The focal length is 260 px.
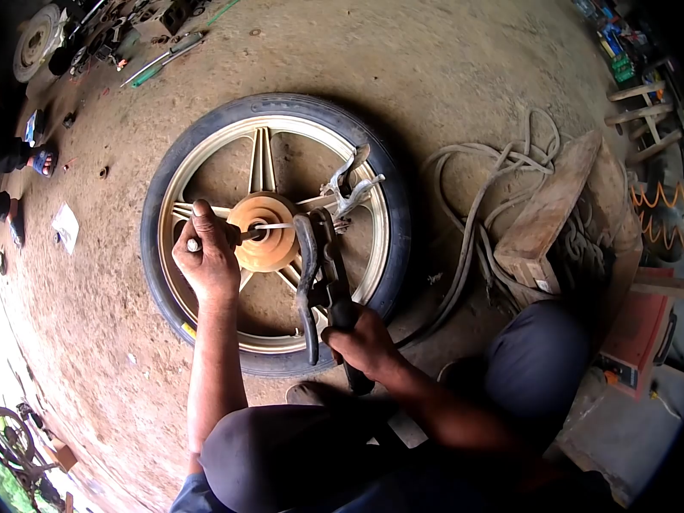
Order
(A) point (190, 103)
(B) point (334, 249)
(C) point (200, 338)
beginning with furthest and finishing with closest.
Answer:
(A) point (190, 103)
(B) point (334, 249)
(C) point (200, 338)

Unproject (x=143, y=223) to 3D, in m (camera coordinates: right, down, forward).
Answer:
(-0.427, -0.071, 0.449)

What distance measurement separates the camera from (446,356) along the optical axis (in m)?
0.578

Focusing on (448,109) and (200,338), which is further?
(448,109)

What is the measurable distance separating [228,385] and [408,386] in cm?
22.5

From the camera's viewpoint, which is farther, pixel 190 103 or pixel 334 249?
pixel 190 103

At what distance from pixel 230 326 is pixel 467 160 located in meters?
0.598

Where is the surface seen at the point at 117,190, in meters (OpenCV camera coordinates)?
(-0.616, -0.183, 0.513)

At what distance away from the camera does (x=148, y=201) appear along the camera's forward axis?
1.480 feet

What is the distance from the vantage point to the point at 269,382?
0.548 meters

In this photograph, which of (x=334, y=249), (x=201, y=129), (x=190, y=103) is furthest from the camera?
(x=190, y=103)

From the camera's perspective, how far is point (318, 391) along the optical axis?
54.1 centimetres

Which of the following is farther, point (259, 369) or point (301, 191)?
point (301, 191)

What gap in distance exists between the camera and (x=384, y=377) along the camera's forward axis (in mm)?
312

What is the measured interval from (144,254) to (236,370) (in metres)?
0.363

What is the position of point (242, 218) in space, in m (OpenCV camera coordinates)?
(-0.181, -0.069, 0.455)

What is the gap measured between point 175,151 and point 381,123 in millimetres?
457

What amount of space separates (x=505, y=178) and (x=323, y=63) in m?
0.547

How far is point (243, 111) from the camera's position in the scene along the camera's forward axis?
451 mm

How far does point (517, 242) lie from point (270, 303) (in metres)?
0.546

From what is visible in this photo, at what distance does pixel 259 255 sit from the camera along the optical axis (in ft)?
1.518

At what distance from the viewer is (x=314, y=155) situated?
21.01 inches

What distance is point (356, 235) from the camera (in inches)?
21.35
